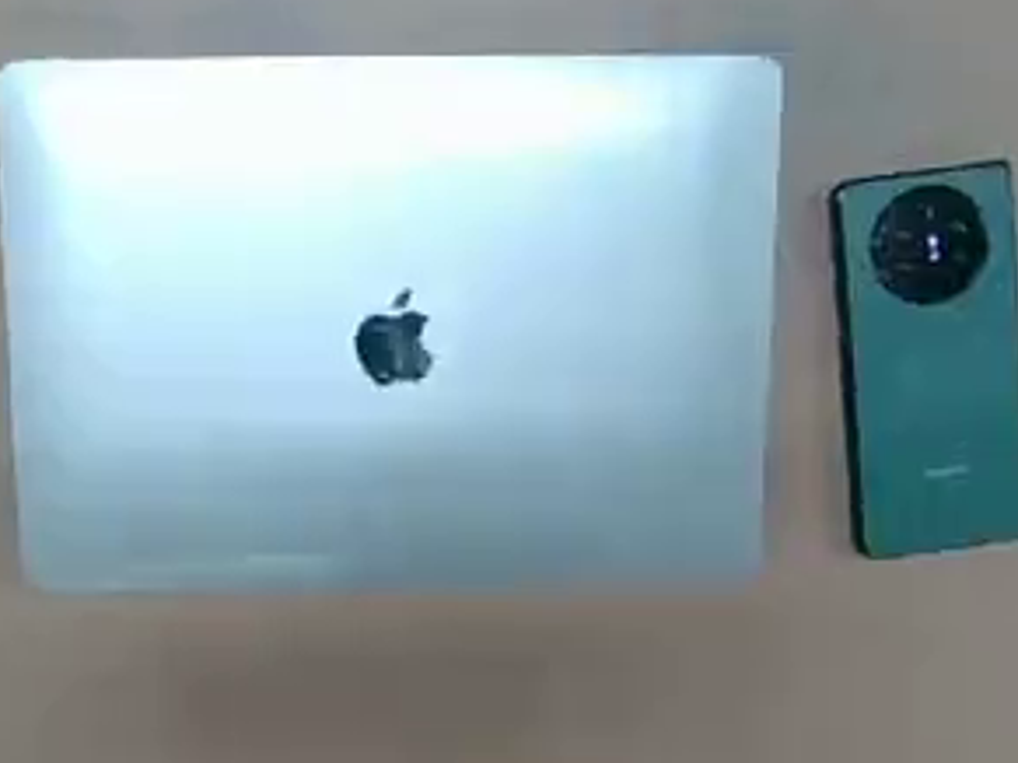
A gripper sweeps horizontally across the image from the right edge to the left edge. Which does it pass first, the laptop or the phone?
=> the phone
Would the laptop take up more room on the table than the phone?
=> yes
After rotating the frame by 180°, which direction from the phone, right or left, would you look to find the laptop?
=> right
A slot cut to match the width of the laptop is used for the phone. Is the slot too wide or too narrow for it?
=> too wide
